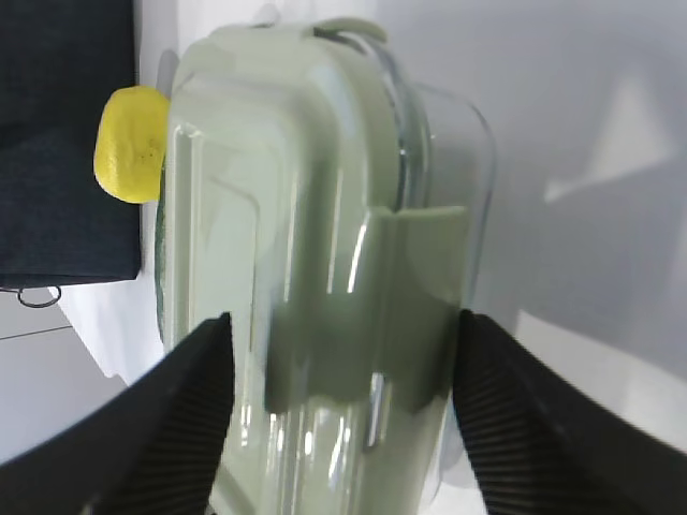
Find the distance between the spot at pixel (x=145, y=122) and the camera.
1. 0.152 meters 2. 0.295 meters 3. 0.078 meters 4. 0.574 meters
2.
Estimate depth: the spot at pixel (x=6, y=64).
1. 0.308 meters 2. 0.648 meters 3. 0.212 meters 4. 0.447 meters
1.
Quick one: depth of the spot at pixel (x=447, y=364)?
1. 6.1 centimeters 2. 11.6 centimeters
2.
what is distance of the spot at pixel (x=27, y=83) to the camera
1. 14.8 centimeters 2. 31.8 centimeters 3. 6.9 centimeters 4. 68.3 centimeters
2.
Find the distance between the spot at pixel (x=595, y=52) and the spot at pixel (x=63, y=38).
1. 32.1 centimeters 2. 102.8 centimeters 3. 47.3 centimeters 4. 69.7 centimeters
1.
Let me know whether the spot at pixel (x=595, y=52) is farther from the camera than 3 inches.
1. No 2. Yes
2.
